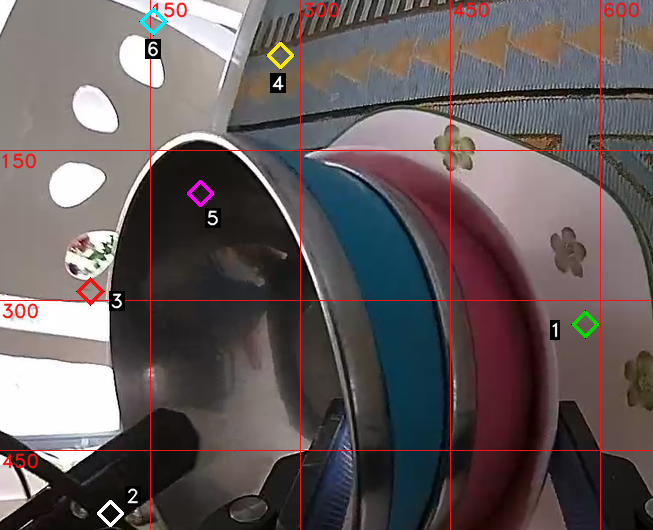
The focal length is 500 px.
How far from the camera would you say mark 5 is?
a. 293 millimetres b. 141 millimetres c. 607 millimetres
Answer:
b.
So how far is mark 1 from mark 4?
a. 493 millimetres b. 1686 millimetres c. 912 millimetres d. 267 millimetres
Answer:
d.
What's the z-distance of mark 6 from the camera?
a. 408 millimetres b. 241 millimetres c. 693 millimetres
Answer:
a.
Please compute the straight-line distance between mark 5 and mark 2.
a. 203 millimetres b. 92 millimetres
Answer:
b.
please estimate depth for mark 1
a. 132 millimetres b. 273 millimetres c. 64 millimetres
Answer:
a.
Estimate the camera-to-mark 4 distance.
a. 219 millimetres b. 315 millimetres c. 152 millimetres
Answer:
b.
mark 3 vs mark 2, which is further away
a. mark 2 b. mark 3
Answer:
b.
